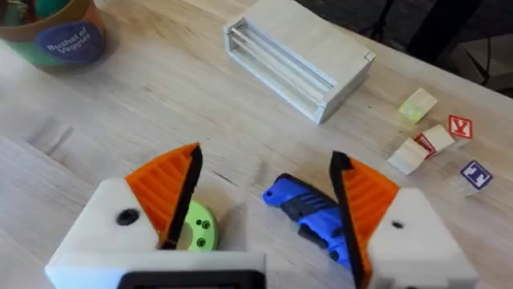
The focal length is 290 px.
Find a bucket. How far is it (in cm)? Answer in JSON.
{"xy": [59, 42], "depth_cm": 37.9}
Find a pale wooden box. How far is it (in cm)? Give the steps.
Pixel: (298, 52)
Edges: (268, 86), (321, 18)
Span in pixels = √((321 - 268)² + (86 - 18)²) = 86 px
Actual span ≈ 12.1 cm
Depth = focal length × actual span / span in pixels = 290 × 12.1 / 86 = 40.8 cm
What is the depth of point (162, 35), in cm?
47.0
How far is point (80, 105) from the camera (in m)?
0.411
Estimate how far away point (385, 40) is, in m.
1.643
